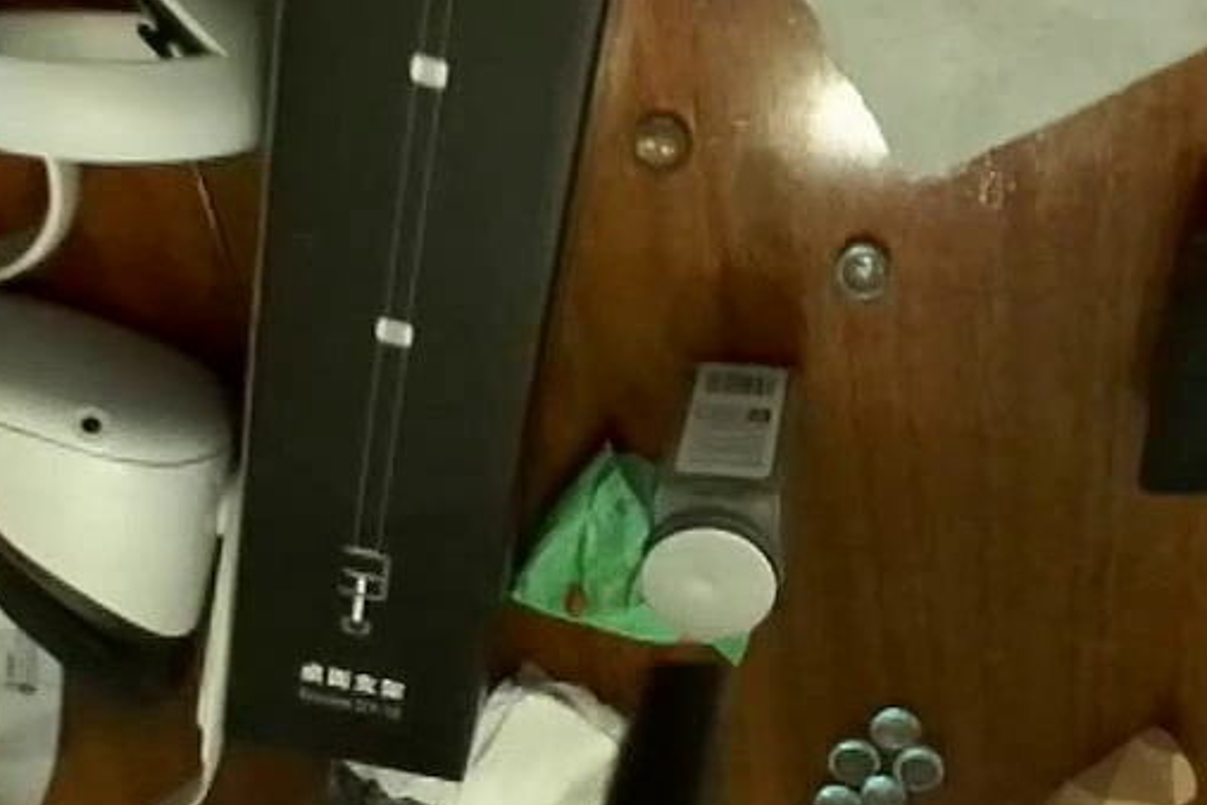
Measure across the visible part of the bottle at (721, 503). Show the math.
True size ≈ 3.9 cm
Endpoints: (658, 488), (781, 518)
Apparent size = √((781 − 658)² + (518 − 488)²) = 127 px
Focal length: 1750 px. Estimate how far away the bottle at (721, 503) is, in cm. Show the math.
Distance from the camera = focal length × true size ÷ apparent size = 1750 × 3.9 ÷ 127 = 53.7 cm
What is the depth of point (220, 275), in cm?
59.2
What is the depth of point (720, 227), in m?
0.578
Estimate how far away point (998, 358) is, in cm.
60.2
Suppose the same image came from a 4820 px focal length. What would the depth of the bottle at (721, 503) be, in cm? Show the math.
Distance from the camera = focal length × true size ÷ apparent size = 4820 × 3.9 ÷ 127 = 148.0 cm
